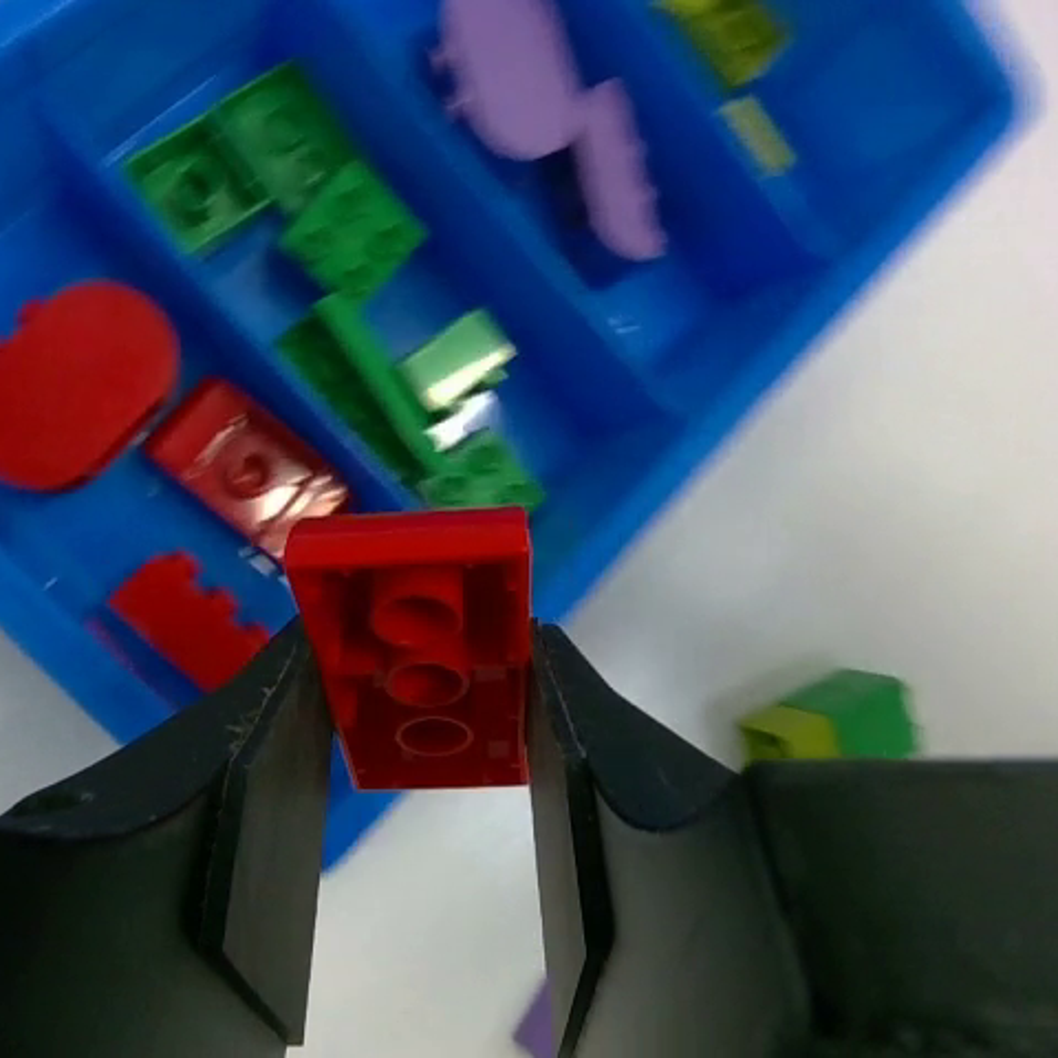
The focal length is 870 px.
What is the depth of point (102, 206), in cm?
23.7
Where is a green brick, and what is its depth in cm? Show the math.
Location: (201, 188)
Opposite edges: (163, 139), (231, 229)
Size in pixels = √((231 - 163)² + (229 - 139)²) = 113 px
Real size ≈ 3.2 cm
Depth = focal length · real size / size in pixels = 870 · 3.2 / 113 = 24.6 cm
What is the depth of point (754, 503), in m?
0.349
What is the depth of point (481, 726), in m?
0.140
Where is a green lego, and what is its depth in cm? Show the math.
Location: (358, 232)
Opposite edges: (311, 275), (392, 194)
Size in pixels = √((392 - 311)² + (275 - 194)²) = 115 px
Real size ≈ 3.5 cm
Depth = focal length · real size / size in pixels = 870 · 3.5 / 115 = 26.5 cm
